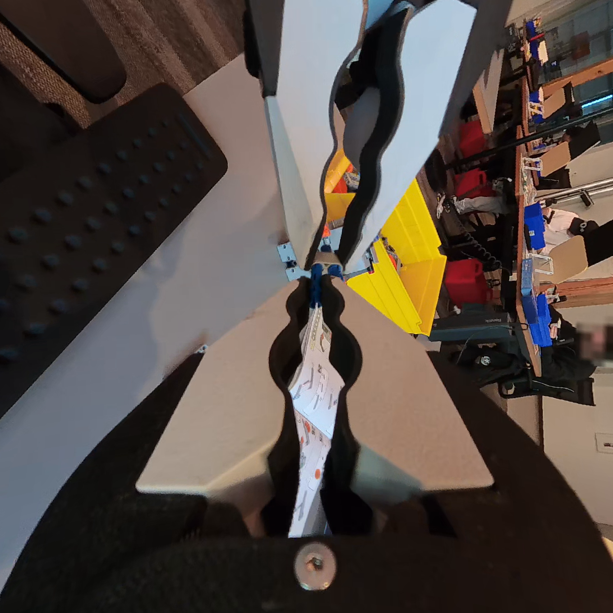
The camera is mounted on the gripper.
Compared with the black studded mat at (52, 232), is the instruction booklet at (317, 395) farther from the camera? yes
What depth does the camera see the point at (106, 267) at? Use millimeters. approximately 293mm
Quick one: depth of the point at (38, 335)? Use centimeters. approximately 25.3cm
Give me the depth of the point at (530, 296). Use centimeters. approximately 207.9cm
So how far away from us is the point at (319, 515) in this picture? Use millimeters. approximately 483mm
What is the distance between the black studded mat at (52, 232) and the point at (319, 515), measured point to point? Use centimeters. approximately 44.4cm
